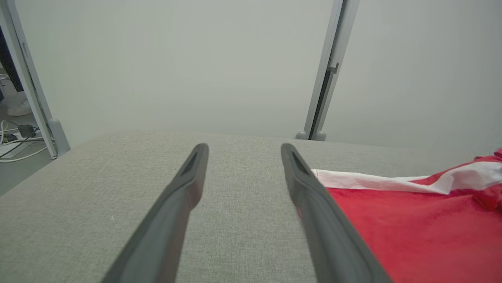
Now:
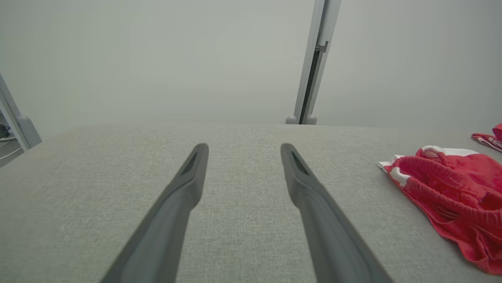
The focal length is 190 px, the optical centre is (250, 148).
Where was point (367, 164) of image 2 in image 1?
[371, 180]
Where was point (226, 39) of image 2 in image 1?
[245, 59]
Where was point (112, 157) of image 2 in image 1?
[147, 161]
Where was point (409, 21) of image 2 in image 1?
[416, 48]
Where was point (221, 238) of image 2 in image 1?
[244, 234]
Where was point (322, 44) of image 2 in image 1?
[333, 65]
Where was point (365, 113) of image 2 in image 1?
[373, 131]
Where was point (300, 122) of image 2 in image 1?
[310, 137]
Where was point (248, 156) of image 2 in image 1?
[264, 167]
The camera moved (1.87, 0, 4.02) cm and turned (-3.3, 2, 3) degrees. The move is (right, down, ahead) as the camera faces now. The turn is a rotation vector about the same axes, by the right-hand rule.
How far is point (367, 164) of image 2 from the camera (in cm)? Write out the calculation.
In image 1: (371, 180)
Lens distortion: small
Without the rotation = (371, 180) rotated by (3.3, -2, -3) degrees = (362, 162)
Parallax in x = 362 − 367 = -5 px, too small to triangulate
Estimated depth ≈ 28.6 cm
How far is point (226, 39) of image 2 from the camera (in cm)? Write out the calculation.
In image 1: (245, 59)
Lens distortion: small
Without the rotation = (245, 59) rotated by (3.3, -2, -3) degrees = (233, 46)
Parallax in x = 233 − 226 = 7 px, too small to triangulate
Estimated depth ≈ 61.7 cm
